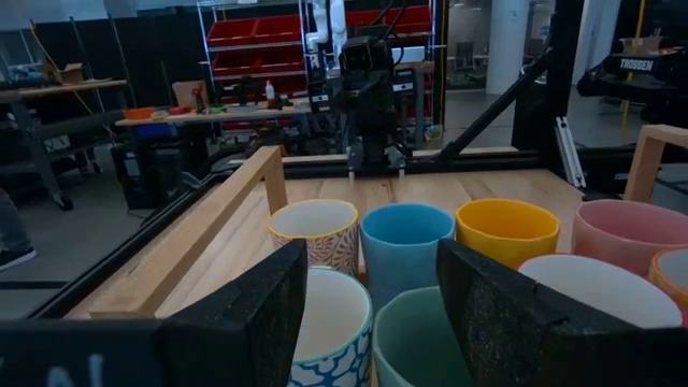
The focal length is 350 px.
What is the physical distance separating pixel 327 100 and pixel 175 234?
1.629 ft

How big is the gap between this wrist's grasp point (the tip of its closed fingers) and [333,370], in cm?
10.3

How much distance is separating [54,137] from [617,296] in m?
4.09

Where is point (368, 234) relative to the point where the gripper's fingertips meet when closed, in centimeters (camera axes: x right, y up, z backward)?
(0.9, -1.5, -20.1)

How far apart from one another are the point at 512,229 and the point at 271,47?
4.13 metres

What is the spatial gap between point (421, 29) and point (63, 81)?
3758mm

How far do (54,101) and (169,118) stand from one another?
148.7 centimetres

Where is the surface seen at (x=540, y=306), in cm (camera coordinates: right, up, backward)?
(3.6, -2.1, -6.4)

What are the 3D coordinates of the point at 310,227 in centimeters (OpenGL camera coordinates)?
(-3.7, -3.1, -35.5)

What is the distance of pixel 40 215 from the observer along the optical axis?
304.7 centimetres

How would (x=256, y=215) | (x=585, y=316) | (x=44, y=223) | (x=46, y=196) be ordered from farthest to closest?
(x=46, y=196) > (x=44, y=223) > (x=256, y=215) > (x=585, y=316)

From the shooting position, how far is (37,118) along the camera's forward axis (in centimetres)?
330.5

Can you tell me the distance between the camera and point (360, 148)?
78.0cm

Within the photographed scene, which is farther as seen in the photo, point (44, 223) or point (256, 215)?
point (44, 223)

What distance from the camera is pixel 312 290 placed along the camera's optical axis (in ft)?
0.80

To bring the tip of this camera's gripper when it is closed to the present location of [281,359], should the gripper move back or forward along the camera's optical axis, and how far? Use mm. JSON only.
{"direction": "back", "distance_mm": 32}

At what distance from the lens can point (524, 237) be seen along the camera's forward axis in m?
0.34

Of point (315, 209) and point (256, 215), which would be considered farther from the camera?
point (256, 215)

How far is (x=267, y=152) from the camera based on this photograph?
1.156 ft

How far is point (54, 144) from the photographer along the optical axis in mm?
3424

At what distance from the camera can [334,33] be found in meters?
2.74

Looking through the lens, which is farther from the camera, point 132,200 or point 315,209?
point 132,200

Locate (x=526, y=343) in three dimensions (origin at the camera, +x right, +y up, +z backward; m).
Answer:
(0.033, -0.027, -0.064)

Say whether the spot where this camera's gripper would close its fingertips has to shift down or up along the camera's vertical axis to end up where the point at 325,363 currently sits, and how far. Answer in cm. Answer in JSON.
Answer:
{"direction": "down", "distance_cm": 6.7}

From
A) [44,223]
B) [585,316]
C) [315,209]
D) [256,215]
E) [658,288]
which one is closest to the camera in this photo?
[585,316]

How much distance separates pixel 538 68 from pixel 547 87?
0.04 metres

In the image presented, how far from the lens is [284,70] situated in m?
3.87
